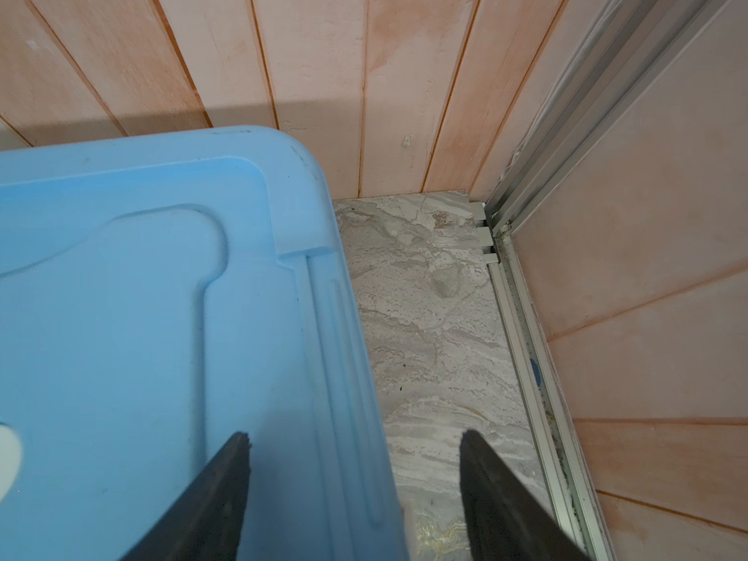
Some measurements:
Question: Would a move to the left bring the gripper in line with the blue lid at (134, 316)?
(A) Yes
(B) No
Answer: A

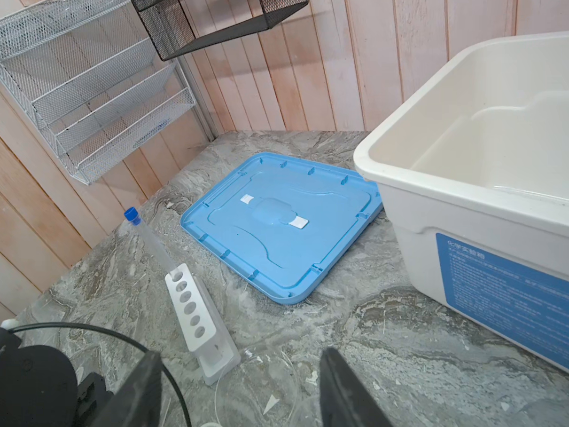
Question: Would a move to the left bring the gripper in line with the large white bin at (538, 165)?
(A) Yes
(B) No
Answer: B

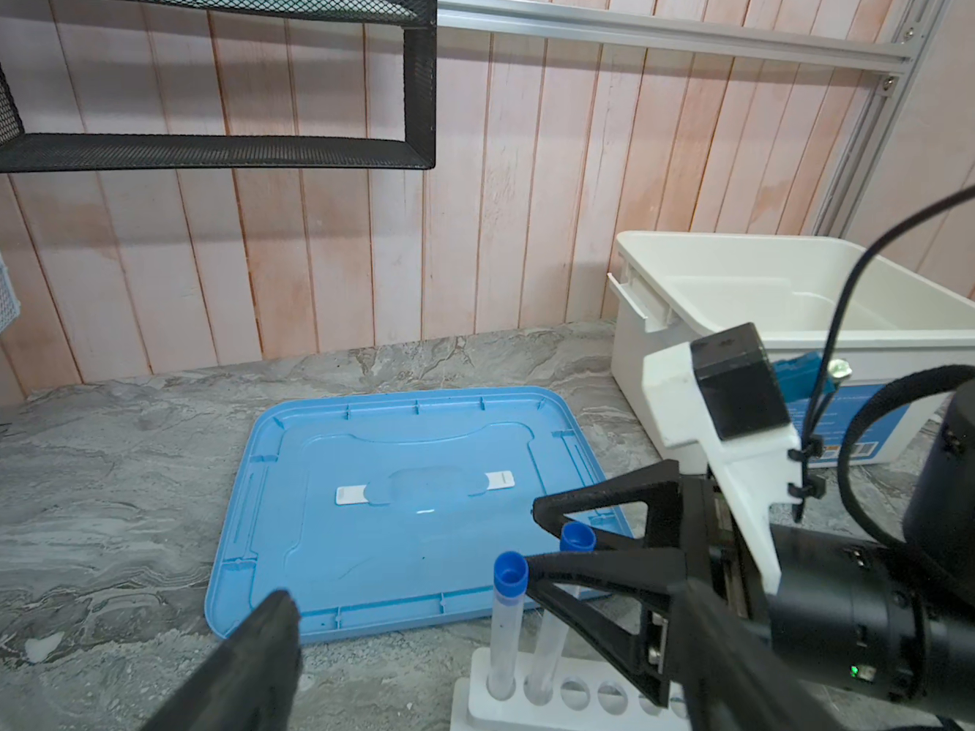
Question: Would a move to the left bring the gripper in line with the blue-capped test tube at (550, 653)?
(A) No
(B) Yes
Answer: A

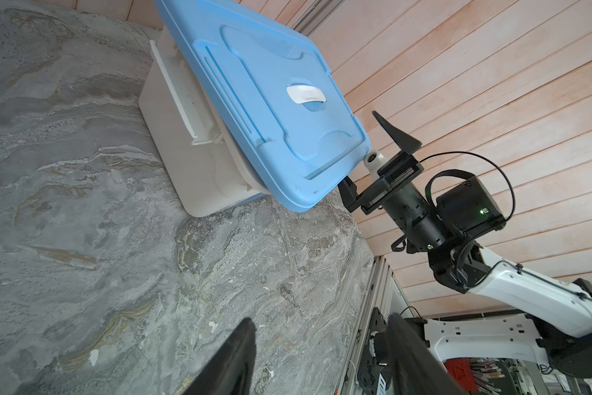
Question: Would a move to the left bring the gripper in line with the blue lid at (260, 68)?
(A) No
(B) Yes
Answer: B

